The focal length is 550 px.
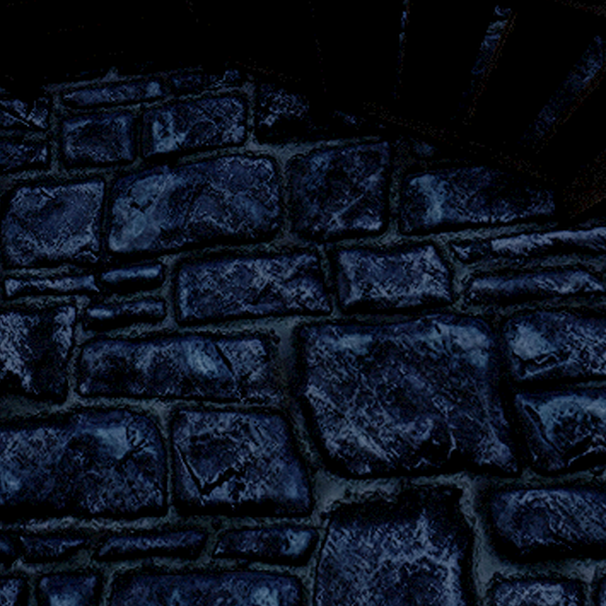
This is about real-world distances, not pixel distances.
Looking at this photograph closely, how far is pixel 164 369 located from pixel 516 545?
205 cm

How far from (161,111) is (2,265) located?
1451mm

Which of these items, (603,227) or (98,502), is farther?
(98,502)

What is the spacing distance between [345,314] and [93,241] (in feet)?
5.45

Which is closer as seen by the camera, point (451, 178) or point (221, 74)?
point (451, 178)

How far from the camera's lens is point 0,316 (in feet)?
11.3

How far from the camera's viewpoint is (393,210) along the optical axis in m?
3.19

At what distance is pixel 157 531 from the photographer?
324 cm

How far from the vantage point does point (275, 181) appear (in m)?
3.28

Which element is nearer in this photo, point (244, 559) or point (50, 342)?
point (244, 559)

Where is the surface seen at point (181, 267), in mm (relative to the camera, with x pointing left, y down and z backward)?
(748, -235, -3320)

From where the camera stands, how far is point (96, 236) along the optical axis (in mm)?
3399

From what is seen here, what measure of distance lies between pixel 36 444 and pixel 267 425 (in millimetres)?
1412

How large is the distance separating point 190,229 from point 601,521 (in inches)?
104

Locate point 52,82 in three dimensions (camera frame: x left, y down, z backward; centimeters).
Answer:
(176, -154, -351)

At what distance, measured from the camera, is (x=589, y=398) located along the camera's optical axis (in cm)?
303

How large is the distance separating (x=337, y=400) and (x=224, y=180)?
1463mm

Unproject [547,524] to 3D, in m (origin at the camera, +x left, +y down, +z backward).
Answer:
(-1.19, 1.06, -3.02)

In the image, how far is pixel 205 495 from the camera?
3223 mm

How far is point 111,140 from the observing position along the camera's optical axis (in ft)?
11.3

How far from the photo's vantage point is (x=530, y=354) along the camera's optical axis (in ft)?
10.1
